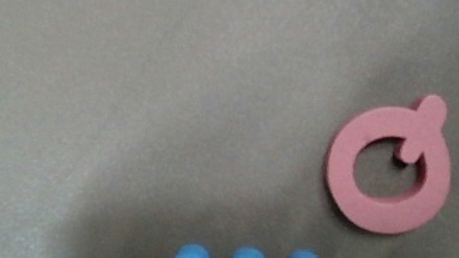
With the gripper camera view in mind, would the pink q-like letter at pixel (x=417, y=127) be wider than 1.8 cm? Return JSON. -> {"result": true}
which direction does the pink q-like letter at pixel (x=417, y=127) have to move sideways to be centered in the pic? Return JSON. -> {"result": "left"}
